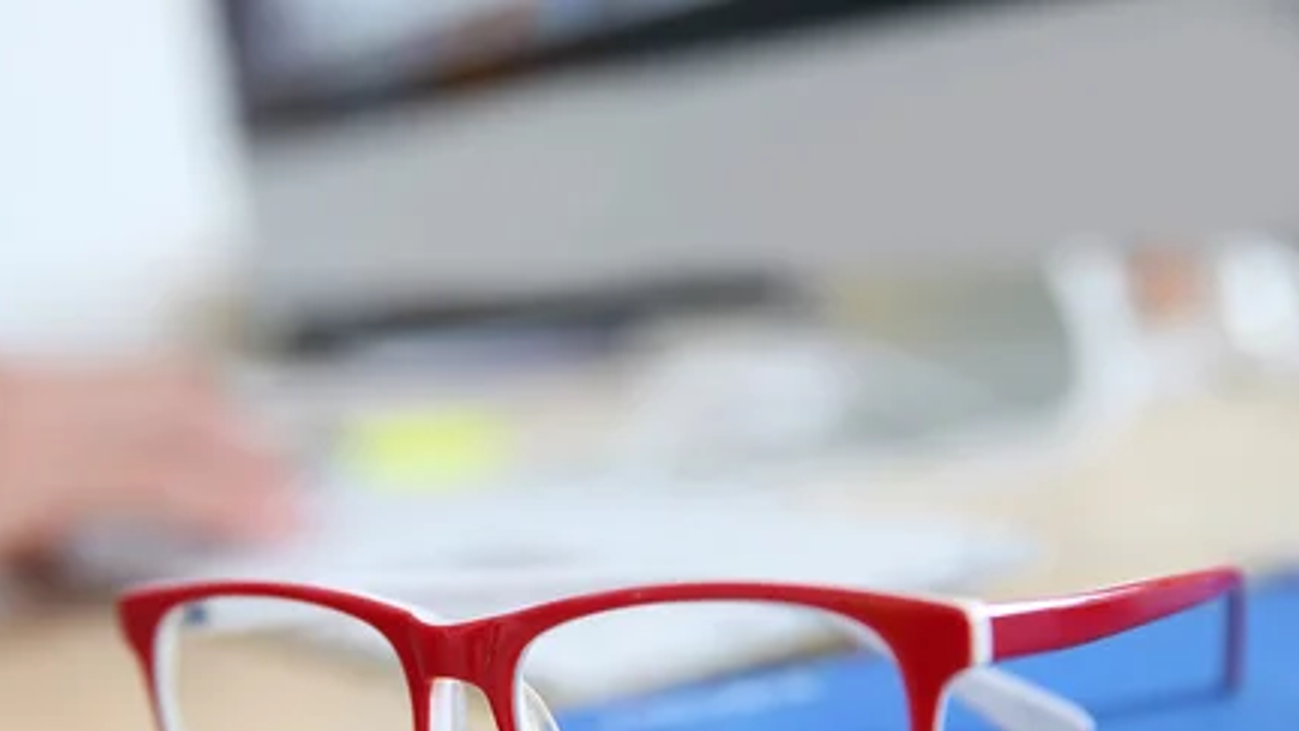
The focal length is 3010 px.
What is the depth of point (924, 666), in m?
0.437
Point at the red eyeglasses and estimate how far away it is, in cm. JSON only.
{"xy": [419, 705], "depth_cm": 48.0}
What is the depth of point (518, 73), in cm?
105.3
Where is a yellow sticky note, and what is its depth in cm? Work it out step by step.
Pixel: (425, 446)
Edge pixels: (344, 449), (506, 443)
Size in pixels = sqrt((506 - 344)**2 + (449 - 443)**2) = 162 px
True size ~ 6.1 cm
Depth = focal length * true size / size in pixels = 3010 * 6.1 / 162 = 113.3 cm
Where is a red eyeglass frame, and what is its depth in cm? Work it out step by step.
Pixel: (506, 639)
Edge pixels: (154, 711), (1237, 657)
Size in pixels = sqrt((1237 - 154)**2 + (711 - 657)**2) = 1084 px
True size ~ 16.0 cm
Depth = focal length * true size / size in pixels = 3010 * 16.0 / 1084 = 44.4 cm
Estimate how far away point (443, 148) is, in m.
1.152
